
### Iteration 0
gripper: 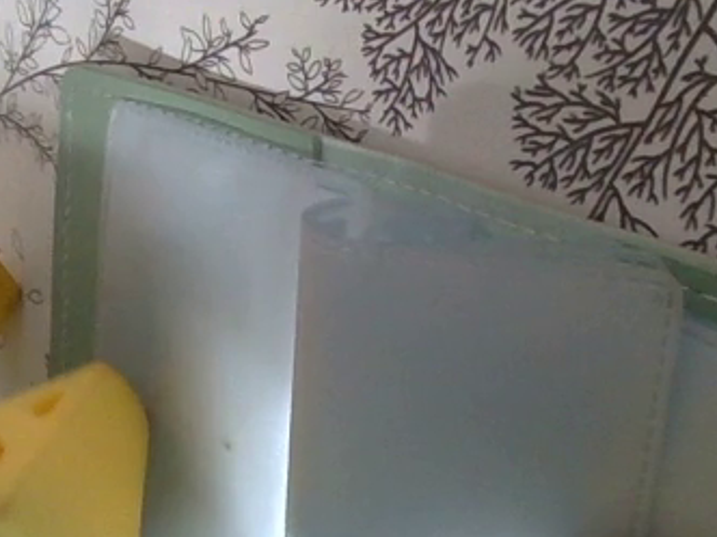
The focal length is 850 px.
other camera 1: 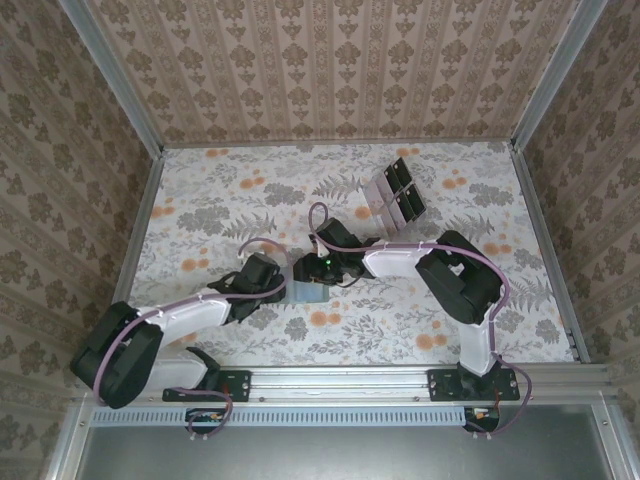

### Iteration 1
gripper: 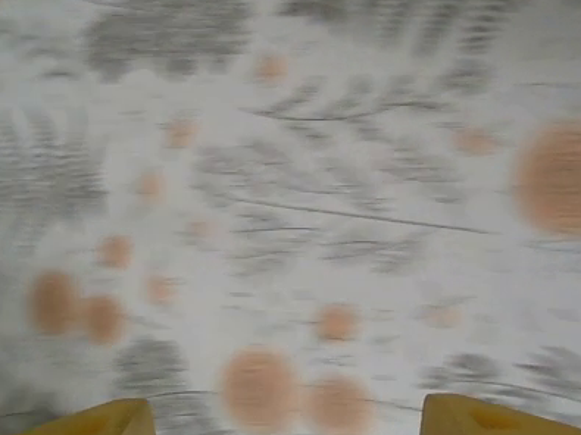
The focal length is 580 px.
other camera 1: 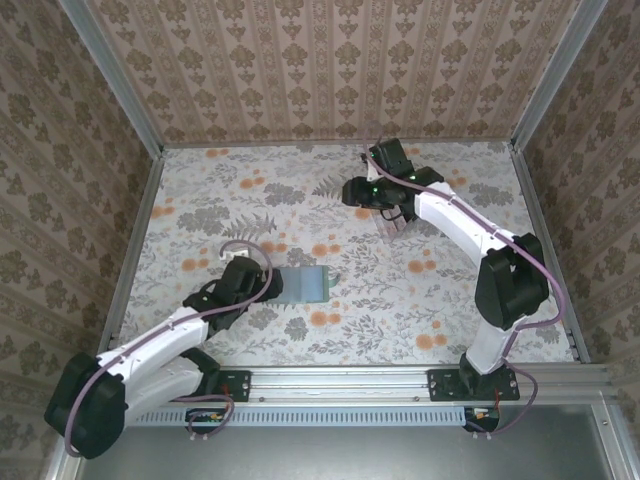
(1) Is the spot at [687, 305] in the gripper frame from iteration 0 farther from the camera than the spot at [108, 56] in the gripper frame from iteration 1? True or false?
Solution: False
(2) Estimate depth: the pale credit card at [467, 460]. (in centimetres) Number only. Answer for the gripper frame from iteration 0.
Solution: 9.6
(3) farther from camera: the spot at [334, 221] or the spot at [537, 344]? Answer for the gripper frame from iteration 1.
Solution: spot at [334, 221]
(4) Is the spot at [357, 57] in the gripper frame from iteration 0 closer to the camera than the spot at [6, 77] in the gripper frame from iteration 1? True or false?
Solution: True
